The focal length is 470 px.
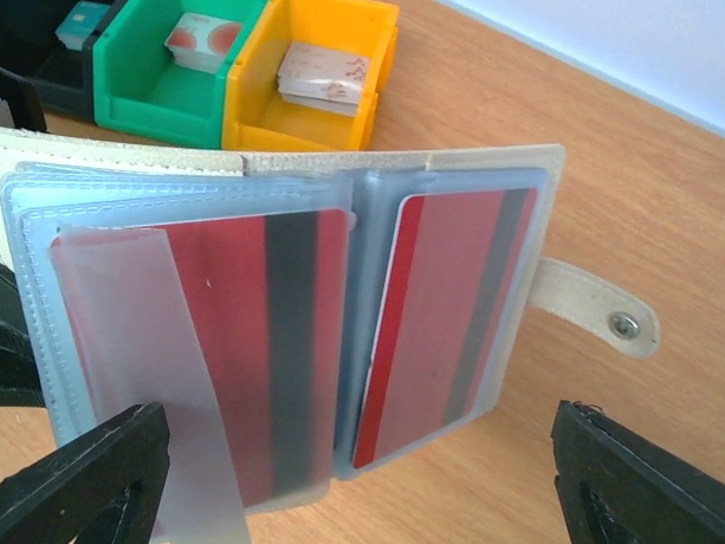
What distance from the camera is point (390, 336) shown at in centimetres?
12.2

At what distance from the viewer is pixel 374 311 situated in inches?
4.53

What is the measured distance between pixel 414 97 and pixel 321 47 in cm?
11.1

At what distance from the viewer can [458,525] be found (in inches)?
12.57

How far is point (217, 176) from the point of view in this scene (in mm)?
86

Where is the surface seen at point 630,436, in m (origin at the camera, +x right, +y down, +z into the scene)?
(0.043, 0.026, 0.075)

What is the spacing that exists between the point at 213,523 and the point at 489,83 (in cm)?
50.8

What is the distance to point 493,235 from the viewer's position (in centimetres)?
12.6

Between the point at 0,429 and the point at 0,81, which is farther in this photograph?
the point at 0,429

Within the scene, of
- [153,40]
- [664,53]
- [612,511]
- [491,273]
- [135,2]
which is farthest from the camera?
[664,53]

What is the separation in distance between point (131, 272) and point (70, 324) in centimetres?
1.7

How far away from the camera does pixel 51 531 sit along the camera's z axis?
0.062 metres

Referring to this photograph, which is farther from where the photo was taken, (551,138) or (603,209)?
(551,138)

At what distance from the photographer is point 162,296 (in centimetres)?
8.6

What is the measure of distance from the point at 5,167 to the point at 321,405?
8.5cm

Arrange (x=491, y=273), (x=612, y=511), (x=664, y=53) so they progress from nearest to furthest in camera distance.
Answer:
(x=612, y=511) < (x=491, y=273) < (x=664, y=53)

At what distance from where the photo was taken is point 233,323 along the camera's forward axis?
0.096 m

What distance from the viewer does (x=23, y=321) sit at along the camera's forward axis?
99mm

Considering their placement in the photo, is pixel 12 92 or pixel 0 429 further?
pixel 0 429

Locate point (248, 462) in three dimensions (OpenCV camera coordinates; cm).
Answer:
(-2.9, 4.8, 11.7)

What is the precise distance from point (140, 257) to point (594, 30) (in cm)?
58.9

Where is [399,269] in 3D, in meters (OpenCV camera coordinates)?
(0.009, -0.001, 0.112)

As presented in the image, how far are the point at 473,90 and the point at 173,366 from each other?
1.599 feet
